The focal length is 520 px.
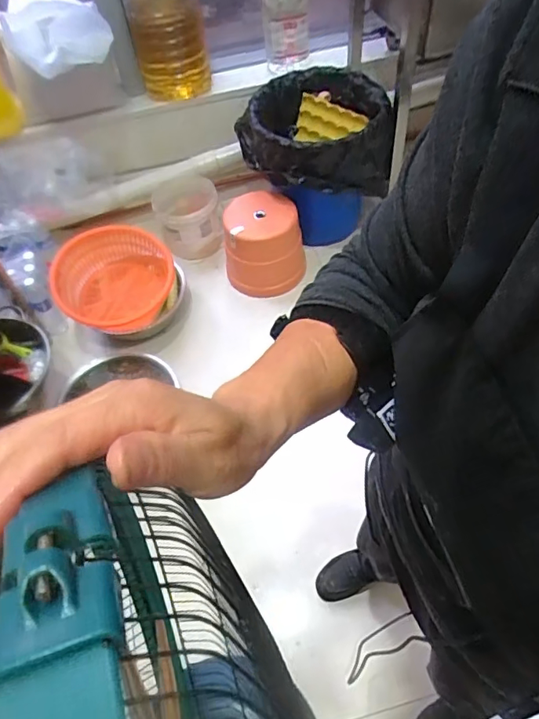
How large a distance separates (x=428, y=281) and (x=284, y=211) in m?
1.52

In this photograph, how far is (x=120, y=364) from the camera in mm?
1673

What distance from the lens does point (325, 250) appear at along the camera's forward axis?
2043 millimetres

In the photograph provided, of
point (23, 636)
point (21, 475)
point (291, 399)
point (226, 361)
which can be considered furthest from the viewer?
point (226, 361)

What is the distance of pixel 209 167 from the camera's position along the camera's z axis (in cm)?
217.2

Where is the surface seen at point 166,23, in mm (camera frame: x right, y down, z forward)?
(-353, -1158, 1863)

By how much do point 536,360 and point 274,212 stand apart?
1.64m

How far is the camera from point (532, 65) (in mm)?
213

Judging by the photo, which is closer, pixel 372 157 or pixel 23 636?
pixel 23 636

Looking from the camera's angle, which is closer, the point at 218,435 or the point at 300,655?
the point at 218,435

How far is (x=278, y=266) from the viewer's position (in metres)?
1.88

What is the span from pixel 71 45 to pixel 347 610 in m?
1.95

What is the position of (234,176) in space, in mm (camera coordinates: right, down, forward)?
(-150, -780, 2266)

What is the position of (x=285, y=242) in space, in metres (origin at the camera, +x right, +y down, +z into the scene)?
(0.056, -0.406, 1.832)

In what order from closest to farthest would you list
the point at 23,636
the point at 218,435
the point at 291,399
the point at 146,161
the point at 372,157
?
the point at 23,636 < the point at 218,435 < the point at 291,399 < the point at 372,157 < the point at 146,161

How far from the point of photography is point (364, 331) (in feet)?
1.14

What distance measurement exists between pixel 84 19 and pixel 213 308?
1.02 meters

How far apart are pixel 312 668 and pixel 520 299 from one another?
123.6cm

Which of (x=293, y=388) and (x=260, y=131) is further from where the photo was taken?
(x=260, y=131)

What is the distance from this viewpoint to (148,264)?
1.96 metres

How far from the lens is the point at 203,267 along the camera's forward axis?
2117mm

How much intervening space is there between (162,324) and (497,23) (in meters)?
1.69

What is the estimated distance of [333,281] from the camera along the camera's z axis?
0.36m
